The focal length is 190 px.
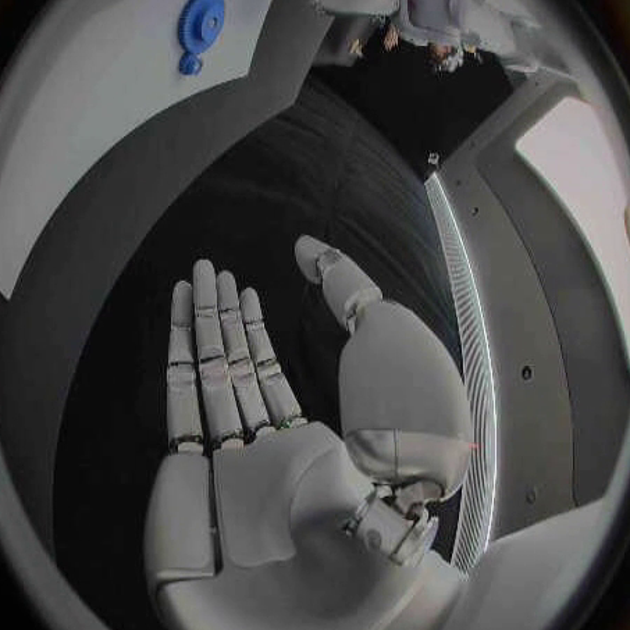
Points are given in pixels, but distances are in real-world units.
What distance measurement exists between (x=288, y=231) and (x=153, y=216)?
613mm

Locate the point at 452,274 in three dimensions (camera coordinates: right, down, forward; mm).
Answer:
(1653, -388, 1882)

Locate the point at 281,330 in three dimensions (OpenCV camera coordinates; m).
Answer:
(-0.111, 0.041, 0.616)

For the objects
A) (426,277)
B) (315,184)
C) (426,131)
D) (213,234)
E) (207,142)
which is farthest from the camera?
(426,131)

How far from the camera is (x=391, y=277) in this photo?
3.761ft

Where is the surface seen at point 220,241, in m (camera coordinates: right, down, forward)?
(-0.328, -0.207, 0.583)

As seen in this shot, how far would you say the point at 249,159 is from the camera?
77.4 cm

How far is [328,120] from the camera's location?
4.572ft

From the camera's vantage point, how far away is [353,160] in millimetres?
1362

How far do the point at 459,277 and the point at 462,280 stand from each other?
0.170 feet

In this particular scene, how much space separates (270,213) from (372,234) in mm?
704

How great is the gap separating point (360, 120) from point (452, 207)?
1716 millimetres

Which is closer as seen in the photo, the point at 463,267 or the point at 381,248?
the point at 381,248

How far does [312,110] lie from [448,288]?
201.3cm

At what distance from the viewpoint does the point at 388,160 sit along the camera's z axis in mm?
1893

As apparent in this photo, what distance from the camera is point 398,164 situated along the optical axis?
208.5cm

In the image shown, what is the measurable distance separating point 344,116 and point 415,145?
1.484 metres

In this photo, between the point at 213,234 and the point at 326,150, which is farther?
the point at 326,150

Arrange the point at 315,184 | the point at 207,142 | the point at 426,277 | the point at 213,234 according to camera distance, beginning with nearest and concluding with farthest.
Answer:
the point at 207,142, the point at 213,234, the point at 315,184, the point at 426,277

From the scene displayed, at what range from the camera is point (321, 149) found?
1148 mm

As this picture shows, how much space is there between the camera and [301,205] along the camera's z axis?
0.865 metres

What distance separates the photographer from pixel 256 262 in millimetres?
640

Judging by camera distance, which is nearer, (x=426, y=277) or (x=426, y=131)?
(x=426, y=277)
